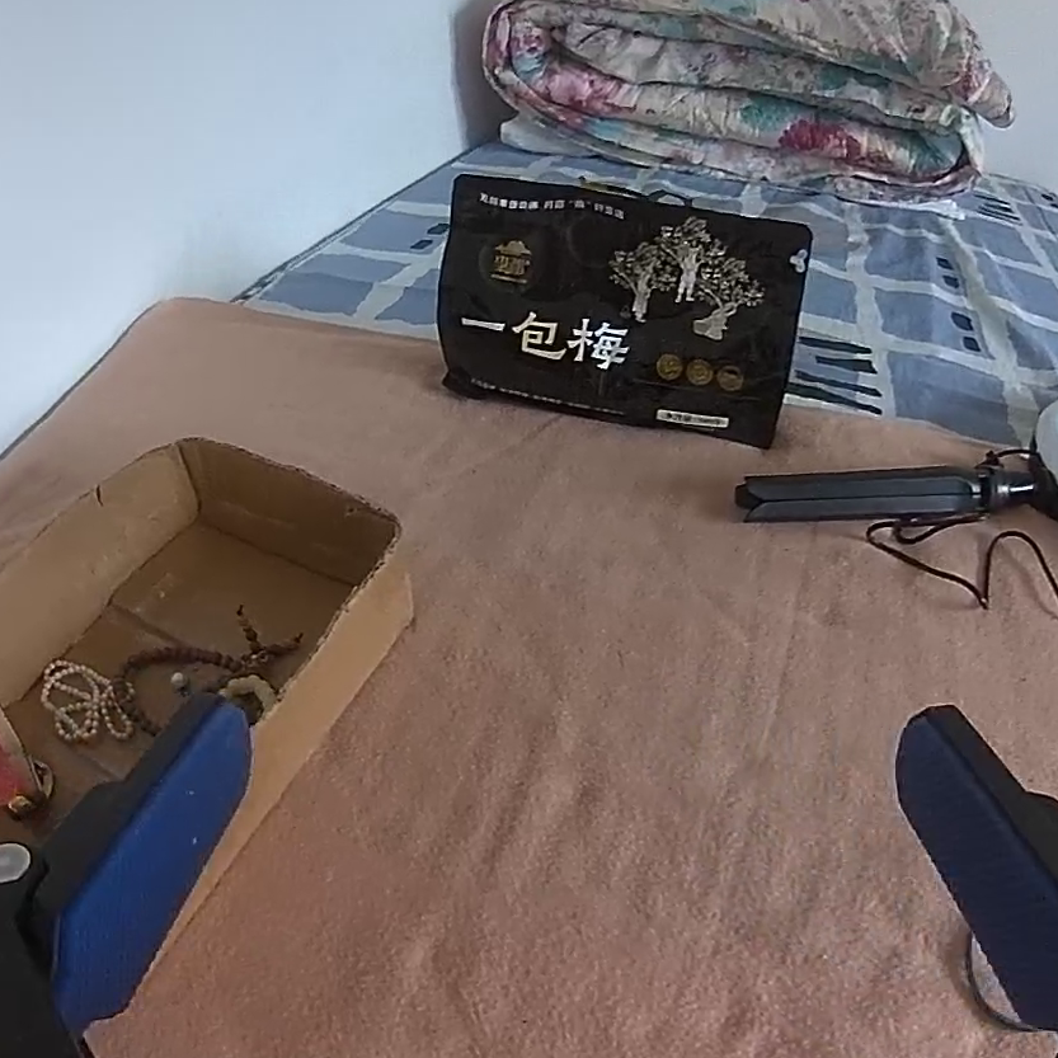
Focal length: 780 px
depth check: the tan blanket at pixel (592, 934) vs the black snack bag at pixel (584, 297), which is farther the black snack bag
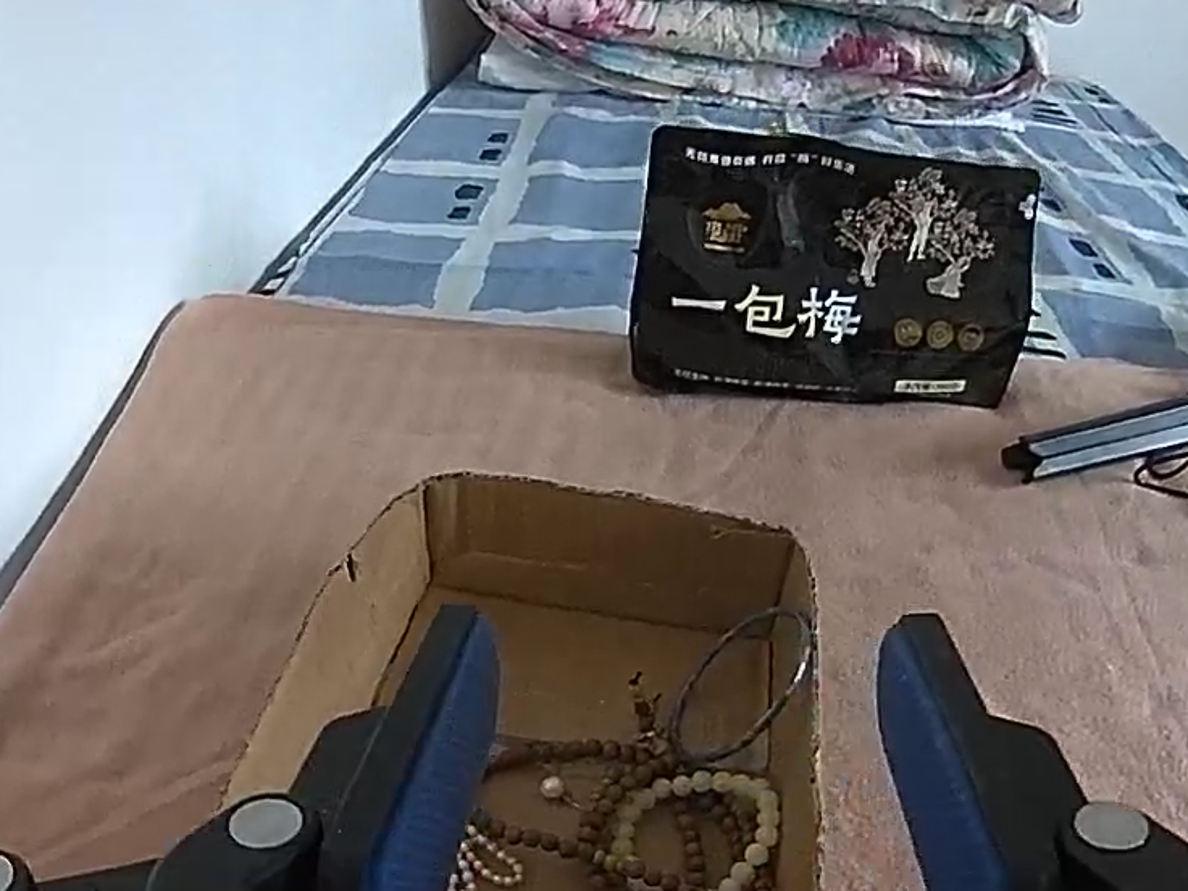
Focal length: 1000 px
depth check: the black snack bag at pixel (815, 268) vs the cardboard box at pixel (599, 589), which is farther the black snack bag
